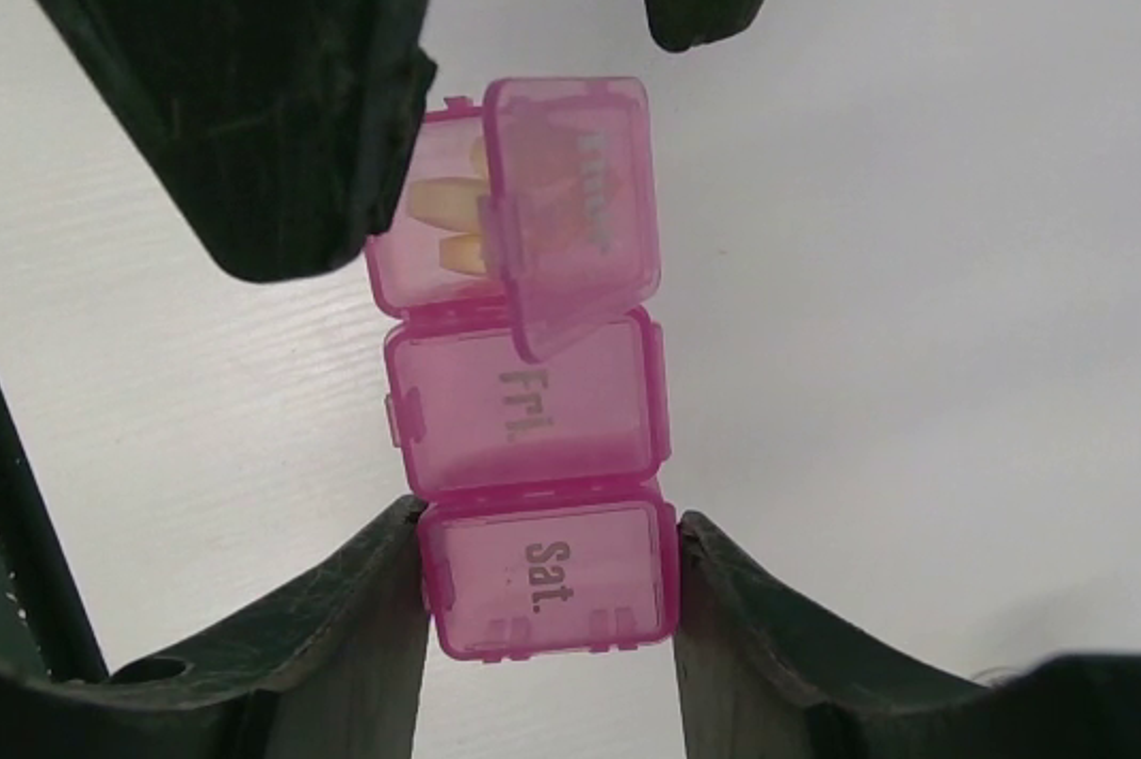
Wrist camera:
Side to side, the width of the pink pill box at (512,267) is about 0.04m.
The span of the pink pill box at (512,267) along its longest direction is 0.08m.
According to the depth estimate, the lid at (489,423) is 0.12m from the camera.
